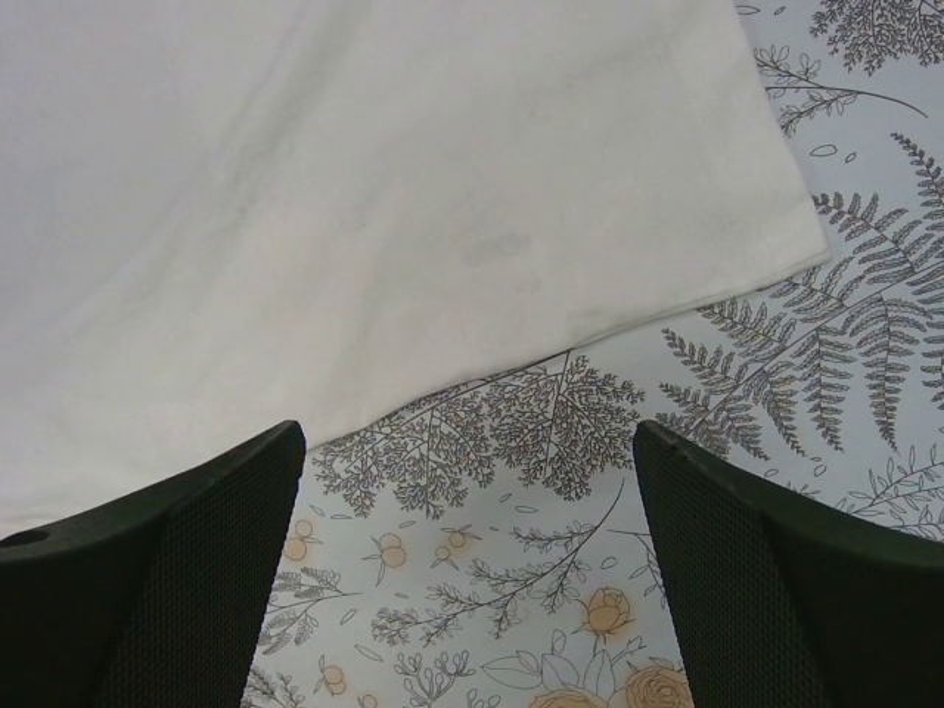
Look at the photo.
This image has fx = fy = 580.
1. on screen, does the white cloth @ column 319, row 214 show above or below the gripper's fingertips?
above
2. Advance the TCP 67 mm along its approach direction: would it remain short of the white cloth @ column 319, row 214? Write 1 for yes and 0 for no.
1
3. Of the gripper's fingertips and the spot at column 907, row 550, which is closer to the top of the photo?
the gripper's fingertips
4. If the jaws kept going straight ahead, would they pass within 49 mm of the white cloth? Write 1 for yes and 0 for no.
0
